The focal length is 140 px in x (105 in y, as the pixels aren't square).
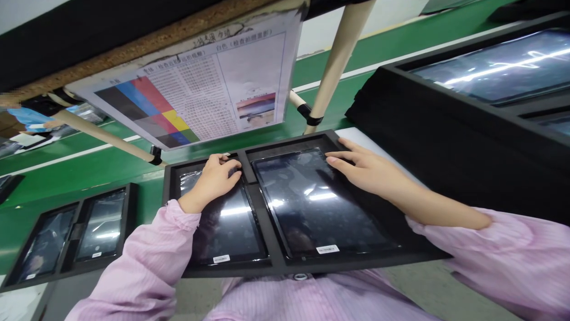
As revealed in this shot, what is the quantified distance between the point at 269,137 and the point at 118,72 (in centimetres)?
53.0

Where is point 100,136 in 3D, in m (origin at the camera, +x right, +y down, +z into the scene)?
(-0.384, -0.071, 0.183)

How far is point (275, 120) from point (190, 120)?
0.19m

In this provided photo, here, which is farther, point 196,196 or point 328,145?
point 328,145

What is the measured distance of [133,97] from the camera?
0.14m

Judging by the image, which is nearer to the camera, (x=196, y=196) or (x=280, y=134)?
(x=196, y=196)

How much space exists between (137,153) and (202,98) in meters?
0.29

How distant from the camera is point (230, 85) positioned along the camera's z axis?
0.20 metres

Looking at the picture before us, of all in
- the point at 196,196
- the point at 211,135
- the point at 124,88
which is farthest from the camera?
the point at 211,135

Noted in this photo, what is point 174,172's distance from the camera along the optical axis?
32.5cm

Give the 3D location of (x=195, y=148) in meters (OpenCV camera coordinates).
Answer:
(-0.398, -0.075, 0.567)

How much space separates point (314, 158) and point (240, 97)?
23.2 centimetres

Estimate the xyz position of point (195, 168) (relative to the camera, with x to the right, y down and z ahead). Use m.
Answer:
(-0.244, 0.033, 0.350)

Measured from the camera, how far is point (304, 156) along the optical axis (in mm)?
367

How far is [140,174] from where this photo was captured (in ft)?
1.37

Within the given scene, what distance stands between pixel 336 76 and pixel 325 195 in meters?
0.28

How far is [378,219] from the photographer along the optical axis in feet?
1.04

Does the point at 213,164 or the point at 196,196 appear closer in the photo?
the point at 196,196

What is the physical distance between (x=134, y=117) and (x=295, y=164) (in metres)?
0.34

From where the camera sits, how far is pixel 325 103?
0.35 m

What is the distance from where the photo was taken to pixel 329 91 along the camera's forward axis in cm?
31.5

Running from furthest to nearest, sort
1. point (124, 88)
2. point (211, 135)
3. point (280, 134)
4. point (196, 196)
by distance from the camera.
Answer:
point (280, 134)
point (211, 135)
point (196, 196)
point (124, 88)

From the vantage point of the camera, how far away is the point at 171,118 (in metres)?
0.20
